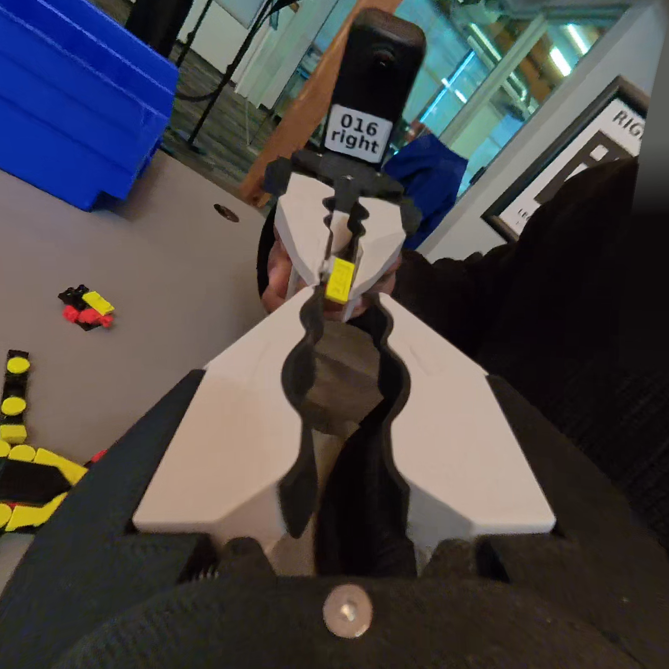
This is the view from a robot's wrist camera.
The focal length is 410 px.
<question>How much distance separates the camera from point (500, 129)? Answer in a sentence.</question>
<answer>It's 403.8 cm away.</answer>
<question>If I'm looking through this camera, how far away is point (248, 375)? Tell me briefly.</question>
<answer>About 9.5 cm.</answer>
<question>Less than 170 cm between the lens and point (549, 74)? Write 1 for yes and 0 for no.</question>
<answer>0</answer>
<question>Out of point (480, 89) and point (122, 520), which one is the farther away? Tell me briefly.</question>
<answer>Point (480, 89).</answer>
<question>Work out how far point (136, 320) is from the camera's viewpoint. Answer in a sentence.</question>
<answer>Its depth is about 28.1 cm.</answer>
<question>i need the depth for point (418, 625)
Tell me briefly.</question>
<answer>4.9 cm or so.</answer>
